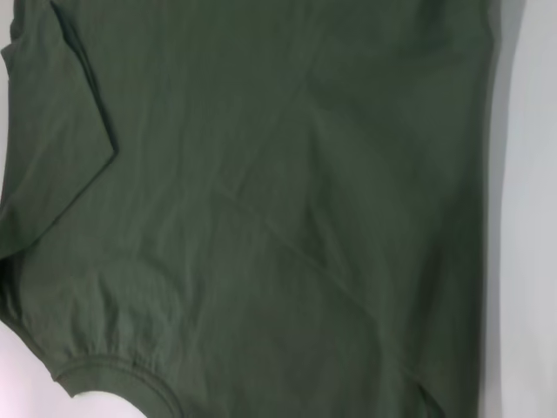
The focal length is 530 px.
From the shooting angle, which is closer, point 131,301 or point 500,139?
point 500,139

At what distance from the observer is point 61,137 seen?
0.471 metres

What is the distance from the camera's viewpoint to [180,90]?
0.373 m

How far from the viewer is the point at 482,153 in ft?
0.761

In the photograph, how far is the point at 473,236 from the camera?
23.2 cm

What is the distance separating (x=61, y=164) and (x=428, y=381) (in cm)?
36.7

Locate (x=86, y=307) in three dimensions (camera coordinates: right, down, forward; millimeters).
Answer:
(-159, 79, 429)

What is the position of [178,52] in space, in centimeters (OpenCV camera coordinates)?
(-7.5, -11.2, 37.7)

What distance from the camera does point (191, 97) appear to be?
0.364 metres

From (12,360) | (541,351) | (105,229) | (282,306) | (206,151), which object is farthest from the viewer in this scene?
(12,360)

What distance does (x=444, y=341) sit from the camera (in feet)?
0.779

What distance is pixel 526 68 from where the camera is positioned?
0.223 meters

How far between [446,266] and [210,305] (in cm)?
15.9

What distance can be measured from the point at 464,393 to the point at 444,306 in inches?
1.45

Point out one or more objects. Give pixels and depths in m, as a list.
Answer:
- collar (113, 371): 0.400 m

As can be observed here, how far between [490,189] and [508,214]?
1.3cm

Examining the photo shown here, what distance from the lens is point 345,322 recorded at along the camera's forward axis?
0.890 feet

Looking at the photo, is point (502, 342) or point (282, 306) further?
point (282, 306)
